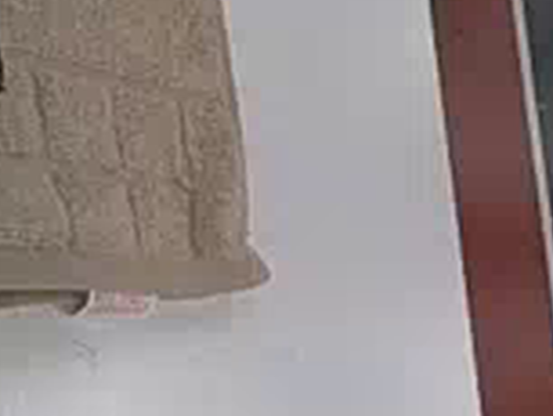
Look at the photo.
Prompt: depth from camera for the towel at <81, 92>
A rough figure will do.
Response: 26 centimetres

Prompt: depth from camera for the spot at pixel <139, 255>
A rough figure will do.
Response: 26 centimetres

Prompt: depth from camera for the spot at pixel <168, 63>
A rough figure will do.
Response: 29 centimetres

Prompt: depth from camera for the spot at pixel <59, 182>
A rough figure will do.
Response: 25 centimetres

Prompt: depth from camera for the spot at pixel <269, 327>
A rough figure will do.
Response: 31 centimetres

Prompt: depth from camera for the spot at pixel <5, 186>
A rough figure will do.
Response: 23 centimetres

